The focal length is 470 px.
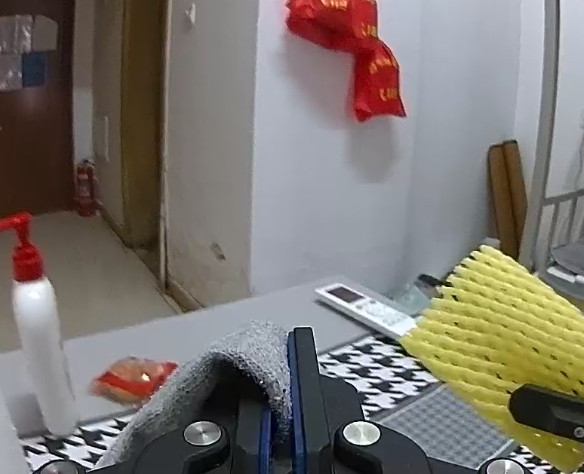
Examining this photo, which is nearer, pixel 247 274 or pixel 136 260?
pixel 247 274

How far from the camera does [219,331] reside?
571 millimetres

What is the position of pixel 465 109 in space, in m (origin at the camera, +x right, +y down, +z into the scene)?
(0.812, -0.589, 2.009)

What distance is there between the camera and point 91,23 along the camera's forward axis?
324.9 cm

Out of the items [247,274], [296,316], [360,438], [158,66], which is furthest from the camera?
[158,66]

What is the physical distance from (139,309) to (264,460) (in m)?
2.21

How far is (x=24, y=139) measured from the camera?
3.23 meters

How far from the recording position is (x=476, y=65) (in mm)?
1984

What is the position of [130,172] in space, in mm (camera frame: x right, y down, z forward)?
(-1001, -395, 2753)

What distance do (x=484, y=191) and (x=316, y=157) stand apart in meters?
1.15

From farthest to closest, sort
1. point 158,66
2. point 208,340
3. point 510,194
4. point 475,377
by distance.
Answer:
point 158,66 → point 510,194 → point 208,340 → point 475,377

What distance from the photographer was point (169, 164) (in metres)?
2.08

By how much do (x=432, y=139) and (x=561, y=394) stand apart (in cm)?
189.4

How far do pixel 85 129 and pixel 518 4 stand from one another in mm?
3290

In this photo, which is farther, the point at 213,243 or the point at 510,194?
the point at 510,194

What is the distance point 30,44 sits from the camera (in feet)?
9.91

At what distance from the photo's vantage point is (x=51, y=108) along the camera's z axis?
3.28m

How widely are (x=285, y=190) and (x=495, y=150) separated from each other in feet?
4.27

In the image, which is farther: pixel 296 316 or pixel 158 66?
pixel 158 66

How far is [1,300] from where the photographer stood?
2.07 m

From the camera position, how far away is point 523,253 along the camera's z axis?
1413mm

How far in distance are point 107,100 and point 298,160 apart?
2.08 meters

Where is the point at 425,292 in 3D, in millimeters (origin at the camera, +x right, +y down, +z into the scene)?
(555, 230, 1868)
